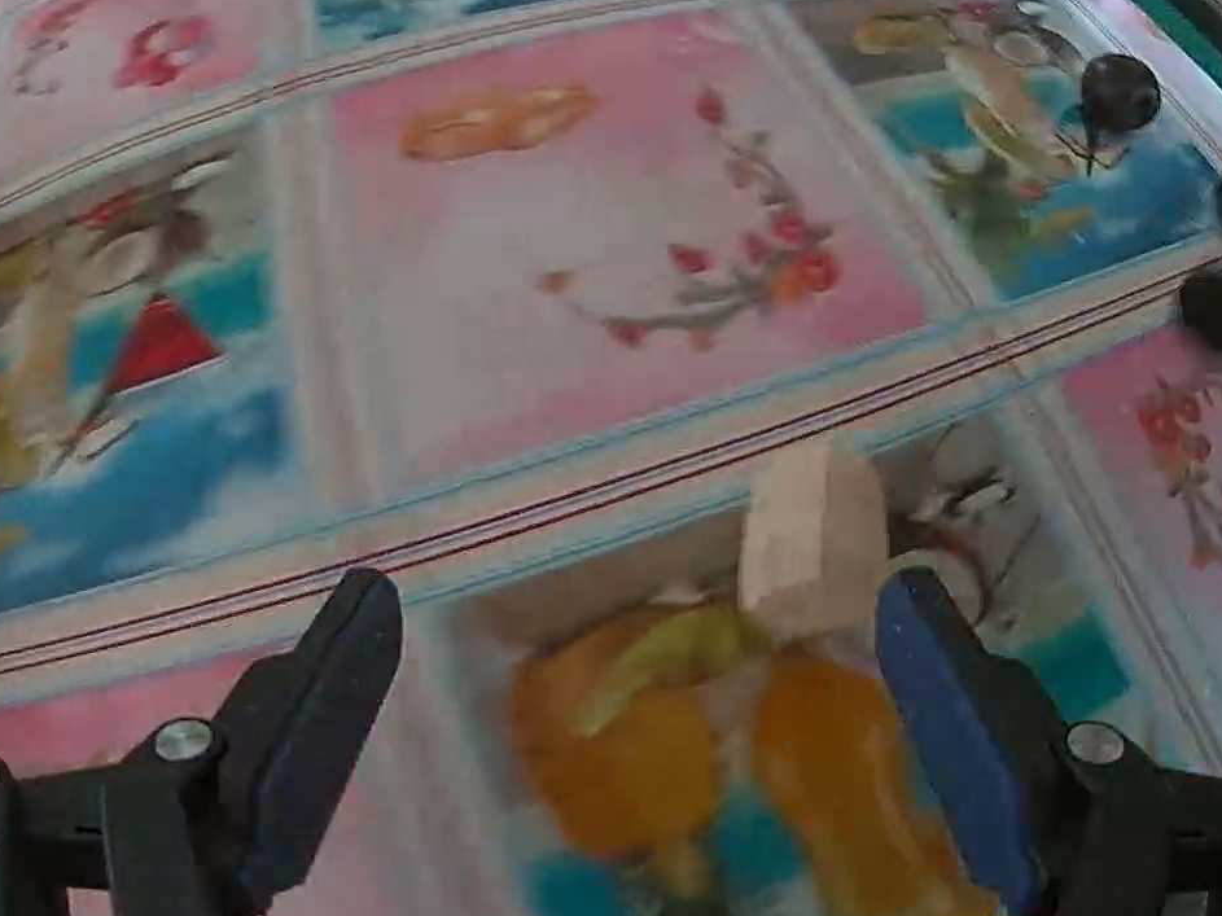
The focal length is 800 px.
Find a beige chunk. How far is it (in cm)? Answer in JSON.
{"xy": [815, 549], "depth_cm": 12.6}
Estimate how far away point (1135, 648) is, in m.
0.13
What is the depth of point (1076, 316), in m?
0.18
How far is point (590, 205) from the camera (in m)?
0.19
